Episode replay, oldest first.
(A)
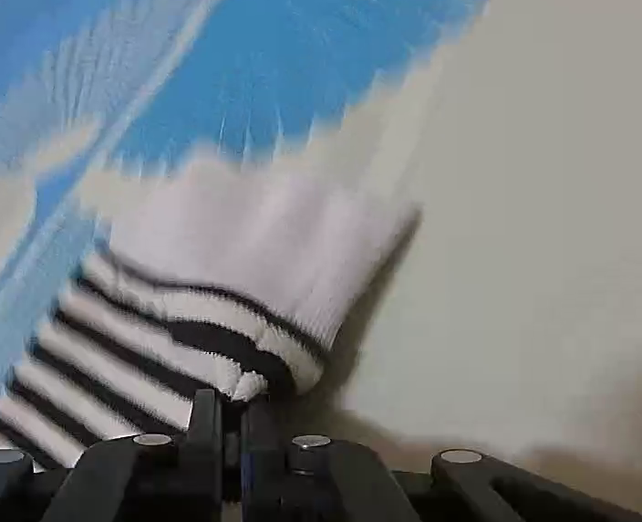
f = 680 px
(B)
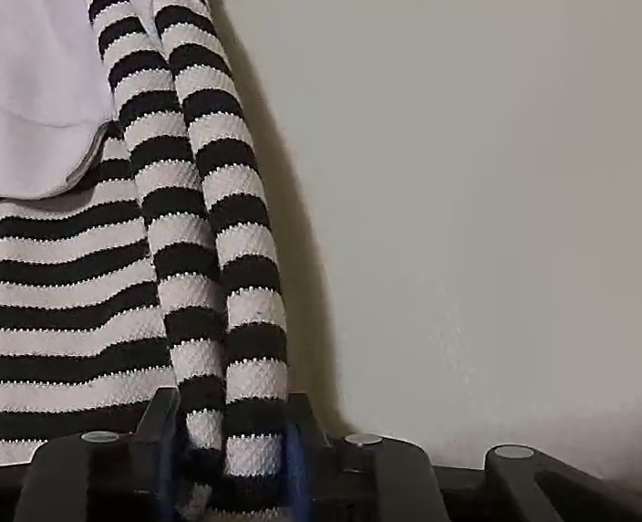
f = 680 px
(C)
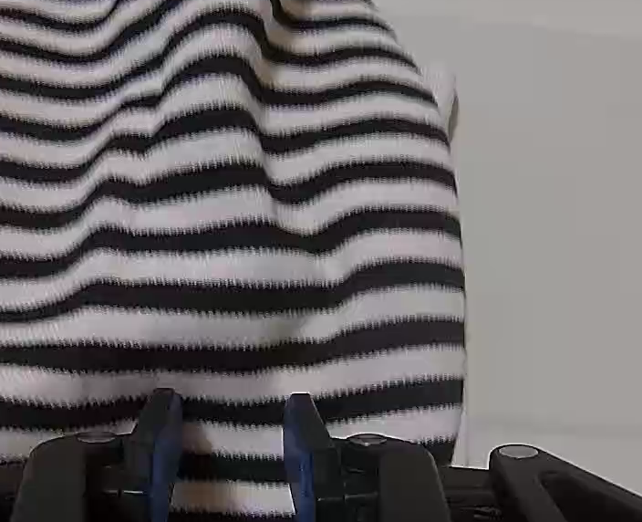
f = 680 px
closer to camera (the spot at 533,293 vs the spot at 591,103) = the spot at 533,293
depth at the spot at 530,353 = 0.22 m
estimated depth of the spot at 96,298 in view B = 0.18 m
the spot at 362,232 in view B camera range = 0.19 m
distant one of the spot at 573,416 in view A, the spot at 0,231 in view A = the spot at 0,231 in view A
